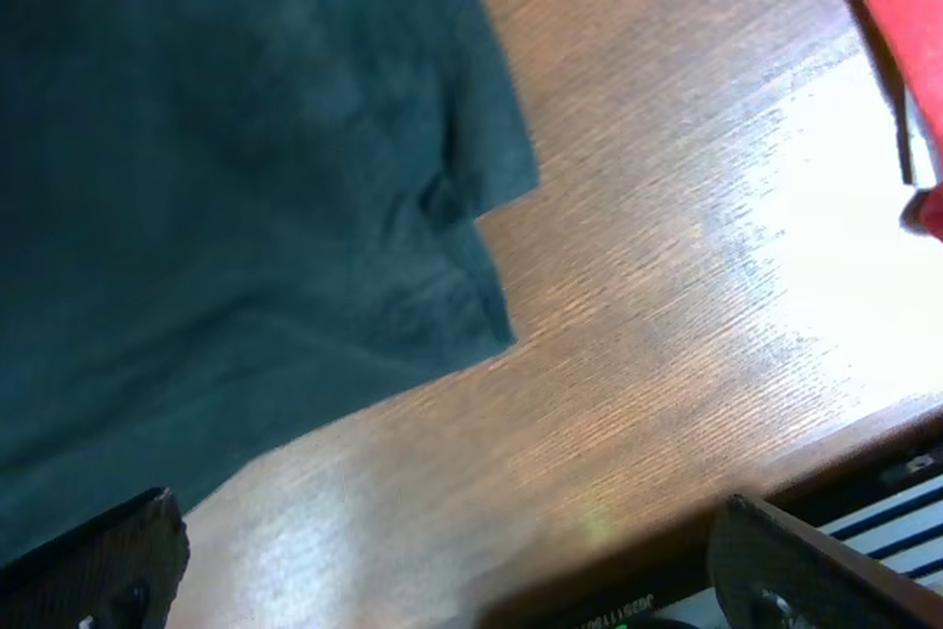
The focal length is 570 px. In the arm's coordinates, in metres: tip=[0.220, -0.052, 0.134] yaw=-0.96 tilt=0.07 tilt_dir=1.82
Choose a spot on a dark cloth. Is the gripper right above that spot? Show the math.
Dark cloth: at (201, 173)
Going straight down, the gripper lands at: (473, 260)
Offset right in the picture ≈ -0.107 m
Offset up in the picture ≈ 0.032 m
Picture right, in the arm's axes = (cos(yaw), sin(yaw)) = (cos(-0.96), sin(-0.96)) = (0.574, -0.819)
Picture up, in the arm's axes = (-sin(yaw), cos(yaw)) = (0.819, 0.574)
Move = offset right × picture right + offset up × picture up = -0.107 × (0.574, -0.819) + 0.032 × (0.819, 0.574) = (-0.035, 0.106) m
New position = tip + move = (0.220, -0.052) + (-0.035, 0.106) = (0.185, 0.054) m
Distance to move = √((-0.035)² + 0.106²) = 0.112 m
Lined up (within 0.02 m)? 0.112 ≥ 0.02, so no
